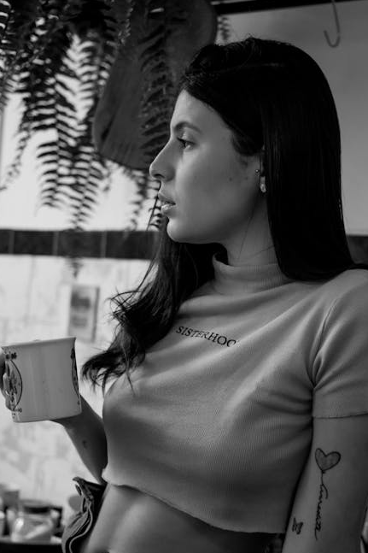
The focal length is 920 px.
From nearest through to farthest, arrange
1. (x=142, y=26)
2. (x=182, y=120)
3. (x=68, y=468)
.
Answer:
(x=182, y=120), (x=142, y=26), (x=68, y=468)

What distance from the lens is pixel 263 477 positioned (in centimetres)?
108

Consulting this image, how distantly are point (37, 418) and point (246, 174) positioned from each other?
41cm

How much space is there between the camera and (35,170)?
282 centimetres

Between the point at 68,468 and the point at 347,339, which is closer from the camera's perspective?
the point at 347,339

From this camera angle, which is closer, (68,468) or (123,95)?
(123,95)

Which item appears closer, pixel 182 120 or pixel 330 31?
pixel 182 120

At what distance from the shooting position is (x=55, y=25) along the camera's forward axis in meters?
1.75

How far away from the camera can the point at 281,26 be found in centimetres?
229

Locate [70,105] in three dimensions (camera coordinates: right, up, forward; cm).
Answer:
(-22, 34, 183)

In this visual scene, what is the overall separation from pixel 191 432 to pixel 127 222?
58.3 inches

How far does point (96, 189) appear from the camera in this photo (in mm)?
2567

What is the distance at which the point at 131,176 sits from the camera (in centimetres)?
204

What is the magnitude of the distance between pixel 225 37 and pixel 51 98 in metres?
0.50

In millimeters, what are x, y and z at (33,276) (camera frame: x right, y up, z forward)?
(-454, 0, 2808)

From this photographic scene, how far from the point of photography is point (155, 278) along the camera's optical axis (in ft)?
4.39

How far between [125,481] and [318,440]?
0.26 meters

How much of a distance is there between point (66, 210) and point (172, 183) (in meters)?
1.50

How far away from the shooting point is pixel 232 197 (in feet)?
3.94

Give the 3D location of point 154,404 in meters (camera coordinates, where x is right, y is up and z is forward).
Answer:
(-0.04, -0.16, 1.16)

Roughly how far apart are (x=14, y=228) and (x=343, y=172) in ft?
3.77

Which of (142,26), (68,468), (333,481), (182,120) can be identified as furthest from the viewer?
(68,468)

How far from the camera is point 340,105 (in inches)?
85.5
